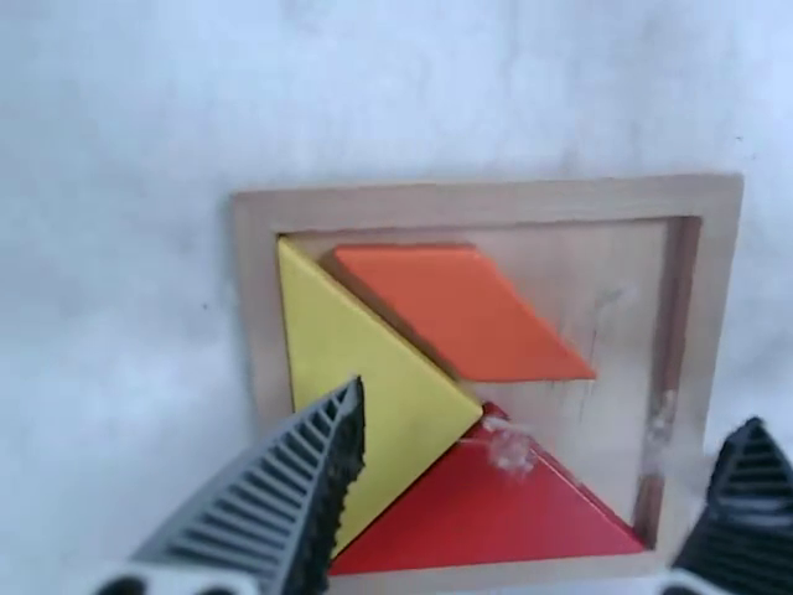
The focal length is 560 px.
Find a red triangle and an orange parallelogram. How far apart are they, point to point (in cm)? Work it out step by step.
Red triangle: pixel (496, 508), depth: about 15.9 cm
Orange parallelogram: pixel (465, 311), depth: about 14.2 cm
Difference across the image: about 5.7 cm
Depth difference = 15.9 - 14.2 = 1.7 cm
Straight-line distance = sqrt(difference across the image^2 + depth difference^2) = sqrt(5.7^2 + 1.7^2) = 5.9 cm
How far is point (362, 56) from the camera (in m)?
0.13
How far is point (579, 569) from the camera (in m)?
0.17
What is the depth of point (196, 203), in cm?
13.4
